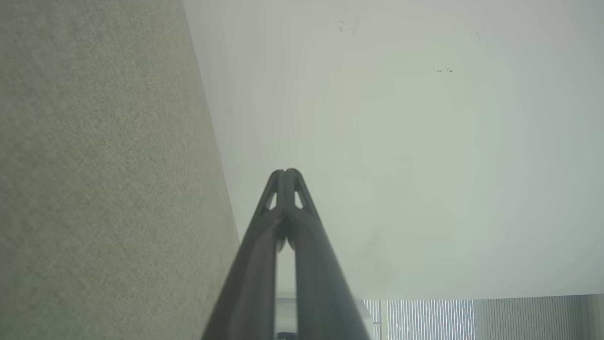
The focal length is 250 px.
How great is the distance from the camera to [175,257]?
10.34 inches

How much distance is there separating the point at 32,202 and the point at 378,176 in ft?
2.485

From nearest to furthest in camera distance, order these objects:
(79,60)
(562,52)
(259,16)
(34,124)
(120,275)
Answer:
(34,124)
(79,60)
(120,275)
(259,16)
(562,52)

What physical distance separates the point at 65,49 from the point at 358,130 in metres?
0.615

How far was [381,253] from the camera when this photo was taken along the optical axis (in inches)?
40.40

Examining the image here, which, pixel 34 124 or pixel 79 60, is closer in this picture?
pixel 34 124

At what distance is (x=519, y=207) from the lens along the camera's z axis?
82.1cm

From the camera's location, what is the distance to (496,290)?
3.516 feet

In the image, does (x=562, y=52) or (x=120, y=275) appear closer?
(x=120, y=275)

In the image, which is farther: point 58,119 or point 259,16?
point 259,16

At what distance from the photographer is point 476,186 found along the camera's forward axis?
807 mm

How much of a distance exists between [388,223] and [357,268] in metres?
0.306

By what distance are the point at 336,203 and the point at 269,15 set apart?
0.590 meters

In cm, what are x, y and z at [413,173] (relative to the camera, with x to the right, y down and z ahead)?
(35.0, 1.1, 77.4)

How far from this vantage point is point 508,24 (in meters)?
0.517

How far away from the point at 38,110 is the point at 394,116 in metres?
0.665

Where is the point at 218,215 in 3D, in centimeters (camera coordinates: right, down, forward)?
(-13.8, 7.5, 40.0)

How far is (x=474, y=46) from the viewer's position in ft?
1.788

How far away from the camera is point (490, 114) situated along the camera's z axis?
0.656 meters

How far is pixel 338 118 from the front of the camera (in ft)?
2.113

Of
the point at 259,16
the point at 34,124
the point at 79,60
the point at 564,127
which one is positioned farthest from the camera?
the point at 564,127

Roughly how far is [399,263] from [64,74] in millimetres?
1134

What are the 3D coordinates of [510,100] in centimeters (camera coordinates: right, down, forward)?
(55.4, -18.5, 63.2)
